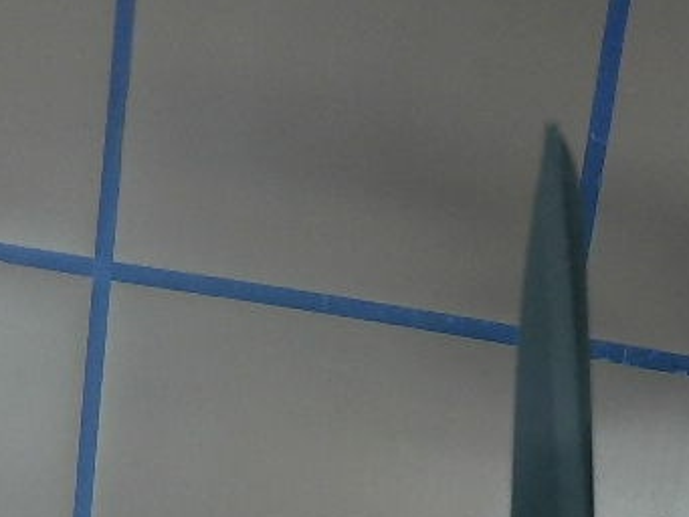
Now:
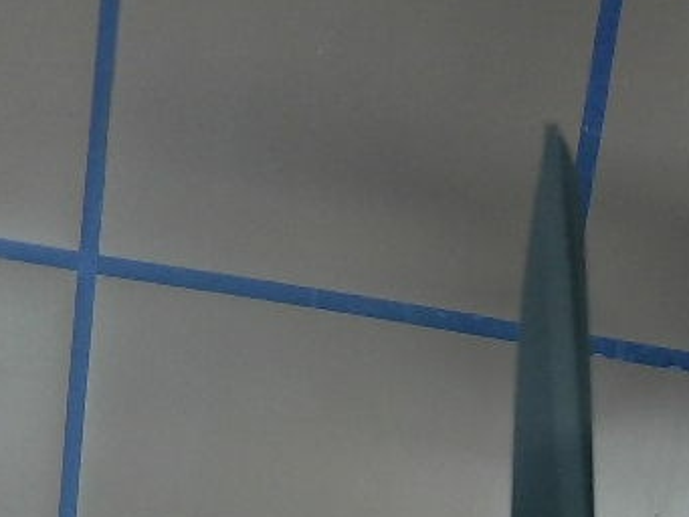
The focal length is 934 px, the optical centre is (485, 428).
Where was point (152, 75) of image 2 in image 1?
[166, 85]
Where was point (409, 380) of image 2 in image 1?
[418, 385]
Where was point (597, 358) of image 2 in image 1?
[600, 362]
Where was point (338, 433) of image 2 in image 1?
[348, 436]
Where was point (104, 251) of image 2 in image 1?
[118, 257]
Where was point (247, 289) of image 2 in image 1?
[259, 295]
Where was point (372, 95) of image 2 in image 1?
[382, 104]
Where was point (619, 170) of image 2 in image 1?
[625, 177]
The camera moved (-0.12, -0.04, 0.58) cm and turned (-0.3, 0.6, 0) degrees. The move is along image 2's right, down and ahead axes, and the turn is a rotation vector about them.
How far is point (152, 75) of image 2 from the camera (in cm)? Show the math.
In image 1: (166, 85)
Lens distortion: small
Corrected for the turn = (166, 85) rotated by (0.3, -0.6, 0) degrees = (154, 78)
Parallax in y = 78 − 75 = 3 px, too small to triangulate
Estimated depth ≈ 45.6 cm
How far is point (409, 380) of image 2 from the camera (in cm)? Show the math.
In image 1: (418, 385)
Lens distortion: small
Corrected for the turn = (418, 385) rotated by (0.3, -0.6, 0) degrees = (408, 380)
Parallax in x = 408 − 409 = -1 px, too small to triangulate
Estimated depth ≈ 47.0 cm
